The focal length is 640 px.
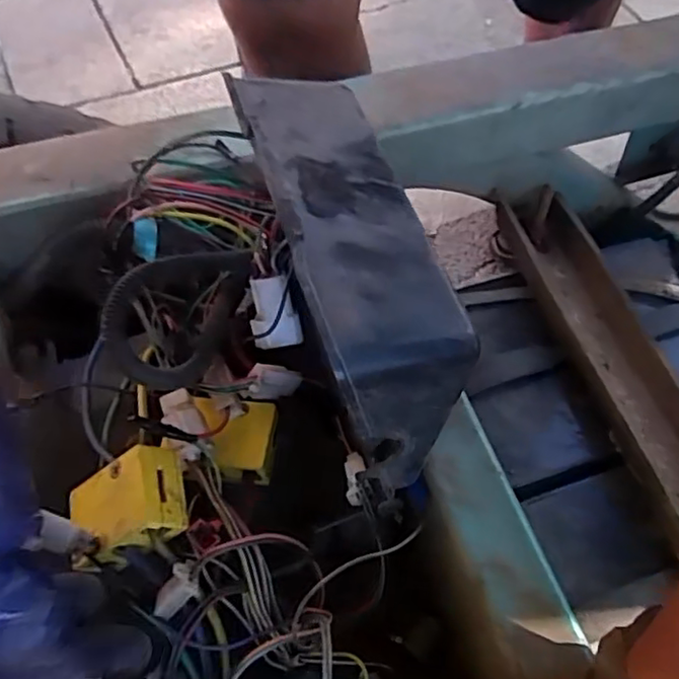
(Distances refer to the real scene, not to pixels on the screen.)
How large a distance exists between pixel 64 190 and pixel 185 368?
12.1 cm

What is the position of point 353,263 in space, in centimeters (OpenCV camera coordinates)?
(0.6, -2.2, 21.0)

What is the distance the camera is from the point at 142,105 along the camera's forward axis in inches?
50.67

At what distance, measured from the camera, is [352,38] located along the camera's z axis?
60.1 centimetres

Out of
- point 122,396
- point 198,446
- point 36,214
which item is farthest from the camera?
point 36,214

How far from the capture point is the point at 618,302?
0.39m

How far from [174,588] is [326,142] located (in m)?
0.18

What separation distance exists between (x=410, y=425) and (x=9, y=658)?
0.435 ft

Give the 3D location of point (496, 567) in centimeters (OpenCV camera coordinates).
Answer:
(6.1, 8.9, 23.3)

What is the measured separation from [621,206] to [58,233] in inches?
15.64

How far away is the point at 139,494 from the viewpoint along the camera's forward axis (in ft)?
0.89

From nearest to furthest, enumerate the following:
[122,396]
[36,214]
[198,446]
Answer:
1. [198,446]
2. [122,396]
3. [36,214]

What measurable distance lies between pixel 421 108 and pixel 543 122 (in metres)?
0.08

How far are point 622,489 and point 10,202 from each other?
1.159 feet

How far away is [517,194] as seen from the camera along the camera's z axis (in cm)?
44.6

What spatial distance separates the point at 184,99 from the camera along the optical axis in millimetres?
1283

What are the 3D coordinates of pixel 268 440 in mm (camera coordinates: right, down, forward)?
(-32, 52, 318)

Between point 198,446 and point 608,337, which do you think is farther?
point 608,337

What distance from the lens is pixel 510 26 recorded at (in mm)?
1377

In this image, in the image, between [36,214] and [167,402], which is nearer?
[167,402]

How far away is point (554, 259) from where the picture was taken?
1.390 ft

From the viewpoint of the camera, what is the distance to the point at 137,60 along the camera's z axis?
53.82 inches
